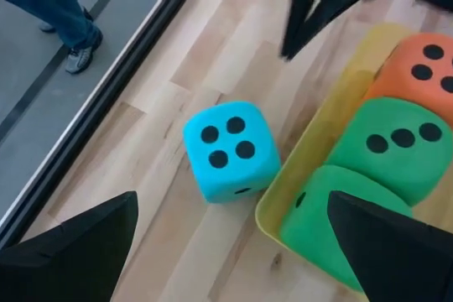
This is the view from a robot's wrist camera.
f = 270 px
If the gripper ignored the item closer to the image's top edge, which of the orange-red die near (426, 75) or the bright green soft foam die near (306, 233) would it pick?

The bright green soft foam die.

With the photo rotated by one half turn, is the bright green soft foam die near (306, 233) to the left or right of the orange-red die near (426, 75)?

Right.

Placing a thin print of this photo face down on a lightbox and looking down through the paper, which side would the orange-red die near (426, 75) appear on: right or left?

Left.

